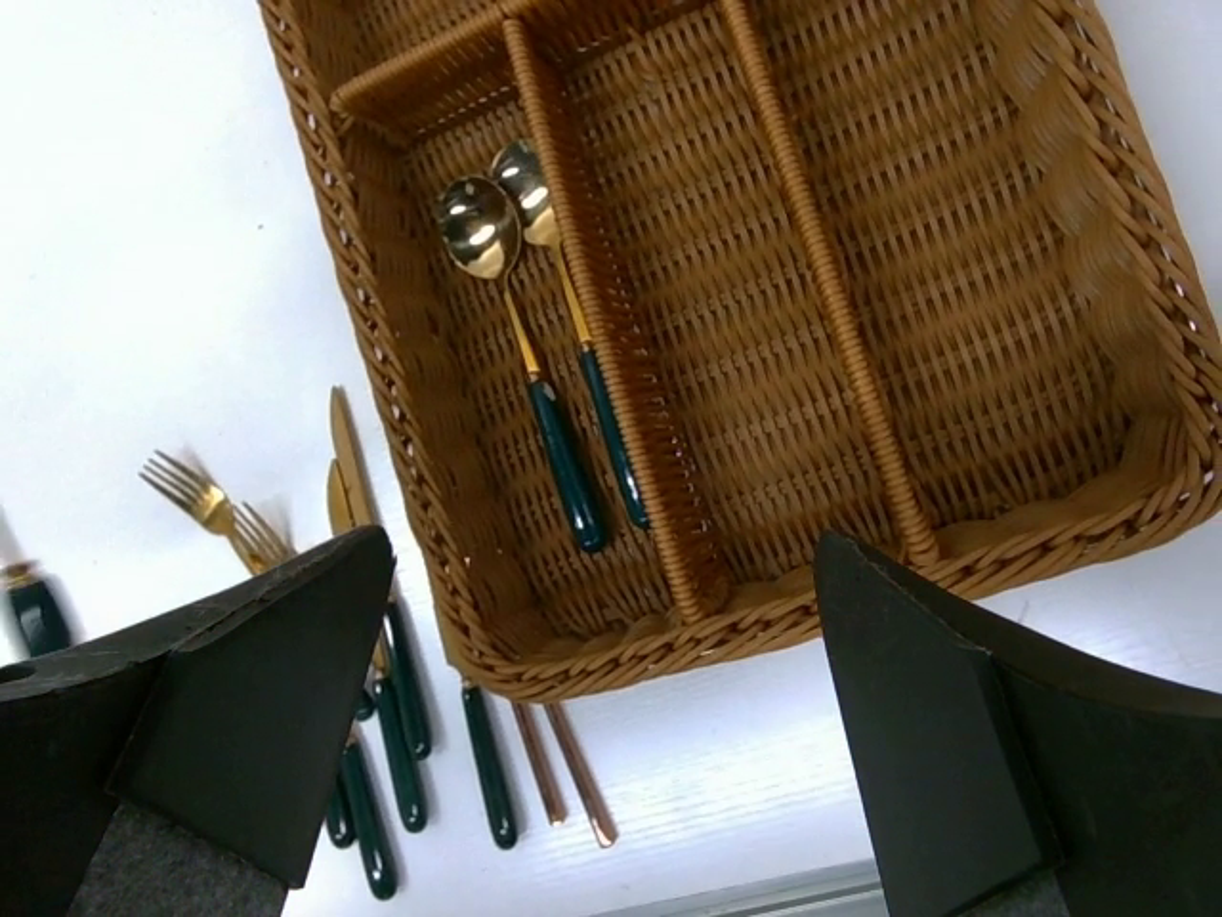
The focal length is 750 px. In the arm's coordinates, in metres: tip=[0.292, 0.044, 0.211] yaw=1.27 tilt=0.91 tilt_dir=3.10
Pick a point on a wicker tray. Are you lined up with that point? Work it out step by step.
Wicker tray: pixel (888, 287)
Spot straight below the gripper: (749, 495)
Offset right in the image ≈ 0.058 m
Offset up in the image ≈ 0.087 m
Image right, in the arm's axes = (cos(yaw), sin(yaw)) = (cos(1.27), sin(1.27)) = (0.296, 0.955)
Image up, in the arm's axes = (-sin(yaw), cos(yaw)) = (-0.955, 0.296)
Move = offset right × image right + offset up × image up = 0.058 × (0.296, 0.955) + 0.087 × (-0.955, 0.296) = (-0.066, 0.081) m
Goal = tip + move = (0.292, 0.044) + (-0.066, 0.081) = (0.226, 0.125) m
Length of the move = √((-0.066)² + 0.081²) = 0.104 m
Lined up (within 0.02 m)? 0.104 ≥ 0.02, so no
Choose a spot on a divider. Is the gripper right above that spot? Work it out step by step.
Divider: pixel (913, 526)
Spot straight below the gripper: (749, 495)
Offset right in the image ≈ 0.066 m
Offset up in the image ≈ -0.006 m
Image right, in the arm's axes = (cos(yaw), sin(yaw)) = (cos(1.27), sin(1.27)) = (0.296, 0.955)
Image up, in the arm's axes = (-sin(yaw), cos(yaw)) = (-0.955, 0.296)
Move = offset right × image right + offset up × image up = 0.066 × (0.296, 0.955) + (-0.006) × (-0.955, 0.296) = (0.025, 0.061) m
Goal = tip + move = (0.292, 0.044) + (0.025, 0.061) = (0.317, 0.105) m
Length of the move = √(0.025² + 0.061²) = 0.066 m
Lined up (within 0.02 m)? 0.066 ≥ 0.02, so no
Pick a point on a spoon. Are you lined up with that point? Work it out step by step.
Spoon: pixel (478, 218)
Spot straight below the gripper: (749, 495)
Offset right in the image ≈ -0.118 m
Offset up in the image ≈ 0.123 m
Image right, in the arm's axes = (cos(yaw), sin(yaw)) = (cos(1.27), sin(1.27)) = (0.296, 0.955)
Image up, in the arm's axes = (-sin(yaw), cos(yaw)) = (-0.955, 0.296)
Move = offset right × image right + offset up × image up = -0.118 × (0.296, 0.955) + 0.123 × (-0.955, 0.296) = (-0.152, -0.076) m
Goal = tip + move = (0.292, 0.044) + (-0.152, -0.076) = (0.140, -0.032) m
Length of the move = √((-0.152)² + (-0.076)²) = 0.170 m
Lined up (within 0.02 m)? 0.170 ≥ 0.02, so no
